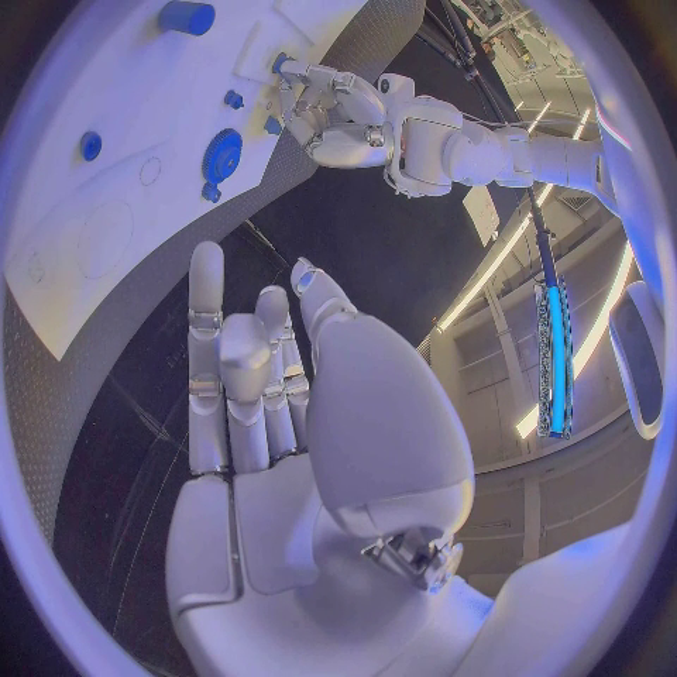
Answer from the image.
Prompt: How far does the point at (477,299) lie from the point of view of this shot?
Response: approximately 98 in

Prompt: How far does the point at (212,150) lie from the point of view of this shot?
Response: approximately 6 in

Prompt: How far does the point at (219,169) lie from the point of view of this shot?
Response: approximately 7 in

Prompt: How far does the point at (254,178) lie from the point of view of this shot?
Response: approximately 12 in

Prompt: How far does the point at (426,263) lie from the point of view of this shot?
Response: approximately 40 in

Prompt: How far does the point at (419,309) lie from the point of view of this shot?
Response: approximately 45 in

